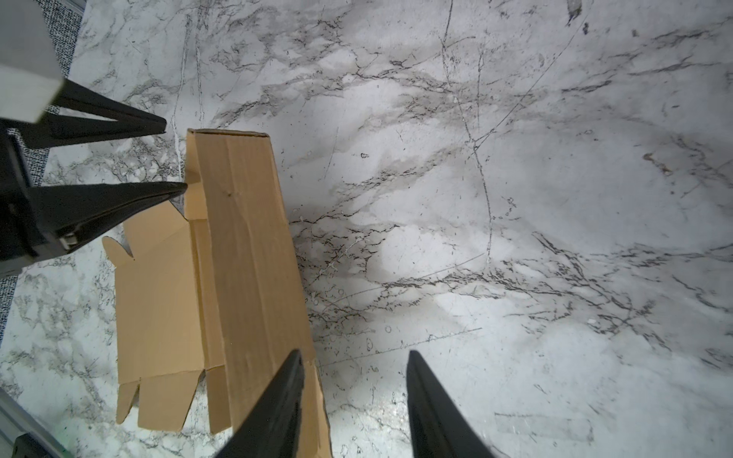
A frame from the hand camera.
Tell me the distance from the viewpoint to point (x=179, y=140).
Answer:
36.5 centimetres
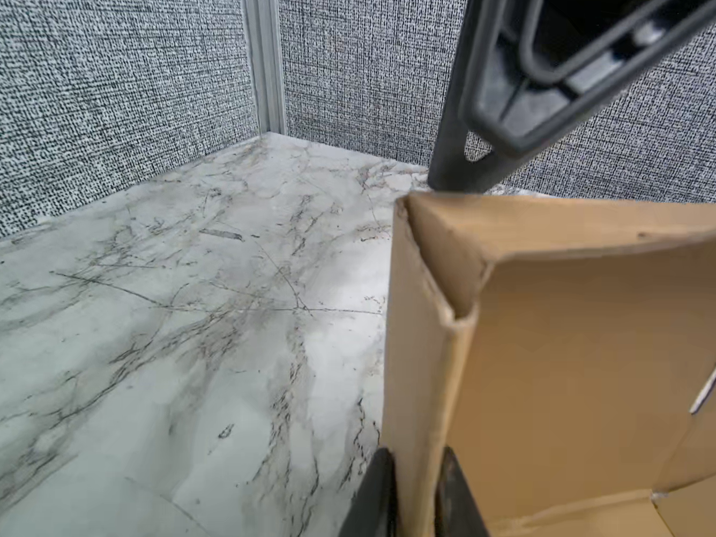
Tell me the distance from the viewpoint to point (x=304, y=66).
Answer:
60.5 centimetres
